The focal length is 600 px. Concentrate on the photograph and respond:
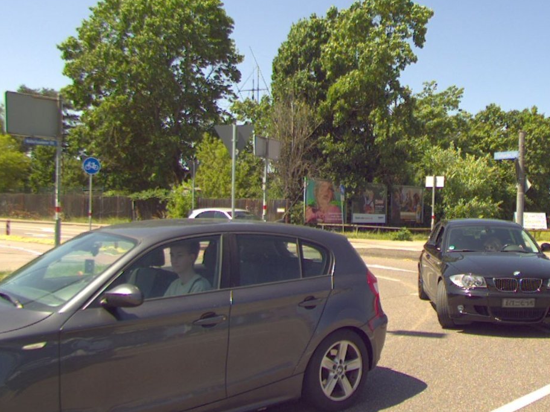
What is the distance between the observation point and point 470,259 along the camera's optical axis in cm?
754

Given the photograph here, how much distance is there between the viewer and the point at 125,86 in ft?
163

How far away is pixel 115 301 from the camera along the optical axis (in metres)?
4.89

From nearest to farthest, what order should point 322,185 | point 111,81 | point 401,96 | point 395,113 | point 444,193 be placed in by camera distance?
point 401,96, point 322,185, point 395,113, point 444,193, point 111,81

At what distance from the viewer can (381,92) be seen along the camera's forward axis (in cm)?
3979

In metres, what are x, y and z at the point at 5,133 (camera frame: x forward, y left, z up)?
(16.39, 6.92, 1.82)

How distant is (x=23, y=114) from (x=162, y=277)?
13847mm

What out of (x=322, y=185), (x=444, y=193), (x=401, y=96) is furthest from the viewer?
(x=444, y=193)

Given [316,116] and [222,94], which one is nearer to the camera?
[316,116]

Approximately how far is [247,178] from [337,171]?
651 centimetres

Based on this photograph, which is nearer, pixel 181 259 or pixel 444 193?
pixel 181 259

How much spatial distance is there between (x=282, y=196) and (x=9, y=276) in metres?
33.0

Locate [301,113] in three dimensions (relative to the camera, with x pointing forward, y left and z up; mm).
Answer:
(38017, -1746, 5619)

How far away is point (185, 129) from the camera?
5223 cm

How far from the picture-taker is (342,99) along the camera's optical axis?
3559cm

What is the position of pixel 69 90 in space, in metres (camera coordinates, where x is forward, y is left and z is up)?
(52.41, 17.04, 9.35)

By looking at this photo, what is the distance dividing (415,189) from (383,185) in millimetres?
3701

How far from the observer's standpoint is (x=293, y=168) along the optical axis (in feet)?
125

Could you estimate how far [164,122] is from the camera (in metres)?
52.1

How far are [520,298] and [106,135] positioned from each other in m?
51.7

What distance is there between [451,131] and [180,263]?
5652 centimetres

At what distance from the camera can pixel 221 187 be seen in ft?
130

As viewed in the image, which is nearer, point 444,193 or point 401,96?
point 401,96
